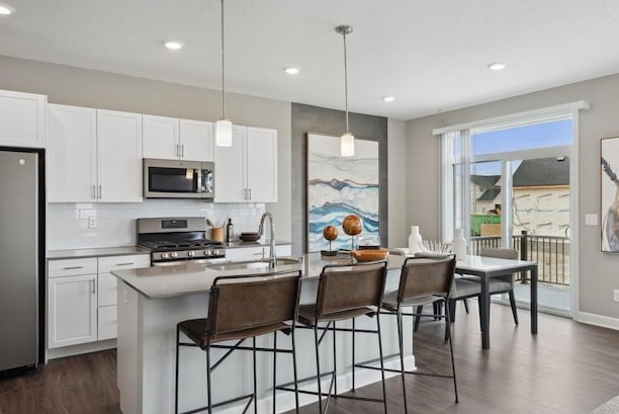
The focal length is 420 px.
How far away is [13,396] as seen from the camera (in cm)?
295

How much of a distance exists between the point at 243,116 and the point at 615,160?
13.7 feet

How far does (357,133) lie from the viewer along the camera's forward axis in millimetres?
6318

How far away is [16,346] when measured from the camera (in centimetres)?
328

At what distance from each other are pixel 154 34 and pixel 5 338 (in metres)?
2.66

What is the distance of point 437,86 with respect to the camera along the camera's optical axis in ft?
16.2

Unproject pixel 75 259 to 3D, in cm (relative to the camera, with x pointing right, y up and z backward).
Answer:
(-204, -46, -364)

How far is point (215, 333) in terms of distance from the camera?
198 centimetres

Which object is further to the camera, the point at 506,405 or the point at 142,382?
the point at 506,405

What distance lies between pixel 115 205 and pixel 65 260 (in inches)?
34.7

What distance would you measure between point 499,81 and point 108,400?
483cm

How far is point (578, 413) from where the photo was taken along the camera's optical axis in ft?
8.62

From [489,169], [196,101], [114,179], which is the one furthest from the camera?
[489,169]

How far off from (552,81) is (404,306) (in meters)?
3.61

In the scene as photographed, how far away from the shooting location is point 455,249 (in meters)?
4.30

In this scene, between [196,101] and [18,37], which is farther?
[196,101]

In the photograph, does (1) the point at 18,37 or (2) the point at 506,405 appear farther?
(1) the point at 18,37

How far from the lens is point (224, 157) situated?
4741 mm

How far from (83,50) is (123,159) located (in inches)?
40.5

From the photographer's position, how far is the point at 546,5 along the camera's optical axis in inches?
115

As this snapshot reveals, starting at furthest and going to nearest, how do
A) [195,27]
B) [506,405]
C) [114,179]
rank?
[114,179]
[195,27]
[506,405]

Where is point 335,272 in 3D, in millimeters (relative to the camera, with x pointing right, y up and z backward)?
(143, -363, -2308)

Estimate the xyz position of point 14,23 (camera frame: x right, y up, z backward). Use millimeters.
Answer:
(-2241, 1392, -3173)
